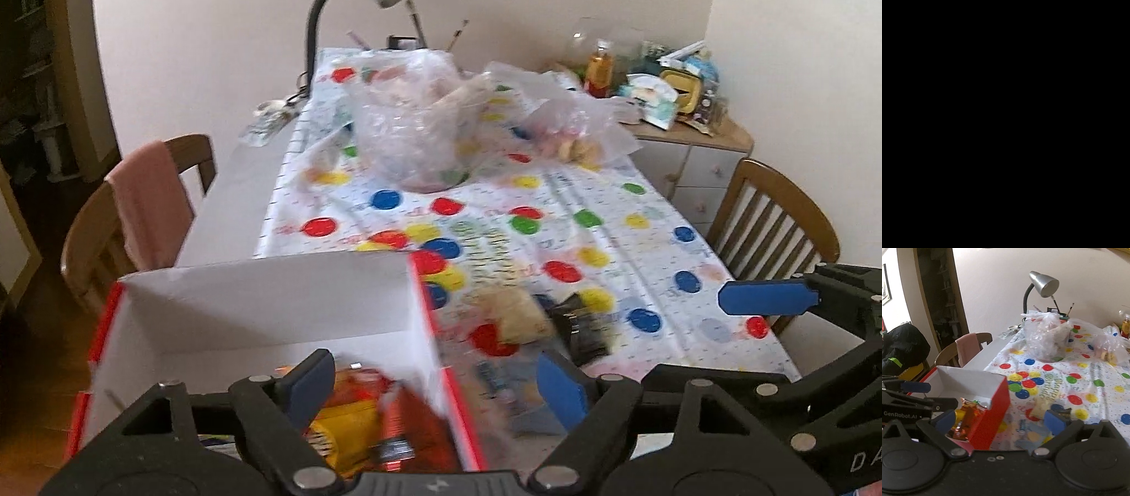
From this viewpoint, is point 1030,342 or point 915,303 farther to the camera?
point 915,303

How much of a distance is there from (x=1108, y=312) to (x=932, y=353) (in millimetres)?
2330

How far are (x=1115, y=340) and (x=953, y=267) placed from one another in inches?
109.60

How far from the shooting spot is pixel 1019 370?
0.575 metres

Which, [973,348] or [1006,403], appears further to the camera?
[973,348]

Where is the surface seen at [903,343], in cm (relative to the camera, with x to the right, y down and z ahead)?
(-130.0, -37.5, 145.6)

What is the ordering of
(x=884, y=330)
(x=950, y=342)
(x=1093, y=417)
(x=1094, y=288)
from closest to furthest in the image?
1. (x=1093, y=417)
2. (x=1094, y=288)
3. (x=884, y=330)
4. (x=950, y=342)

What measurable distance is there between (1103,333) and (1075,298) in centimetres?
46.4

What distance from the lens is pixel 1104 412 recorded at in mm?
347

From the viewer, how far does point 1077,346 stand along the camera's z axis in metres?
0.675

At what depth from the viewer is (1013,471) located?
0.045 meters

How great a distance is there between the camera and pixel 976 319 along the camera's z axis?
48.46 inches

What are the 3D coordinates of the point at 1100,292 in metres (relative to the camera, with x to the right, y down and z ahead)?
(0.645, -0.546, 0.691)

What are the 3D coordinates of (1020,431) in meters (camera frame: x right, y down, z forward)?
(0.038, 0.157, 0.350)

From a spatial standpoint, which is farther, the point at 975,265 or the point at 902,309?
the point at 902,309

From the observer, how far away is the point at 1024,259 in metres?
0.765

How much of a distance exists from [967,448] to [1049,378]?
0.379m

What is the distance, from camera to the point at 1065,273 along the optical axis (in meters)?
0.728

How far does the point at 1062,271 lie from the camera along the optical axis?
726 millimetres

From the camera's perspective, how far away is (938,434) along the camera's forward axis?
0.064 meters

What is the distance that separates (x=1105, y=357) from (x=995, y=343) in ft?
1.968

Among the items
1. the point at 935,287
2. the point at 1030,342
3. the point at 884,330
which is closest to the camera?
the point at 1030,342

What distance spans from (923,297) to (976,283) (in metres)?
1.242
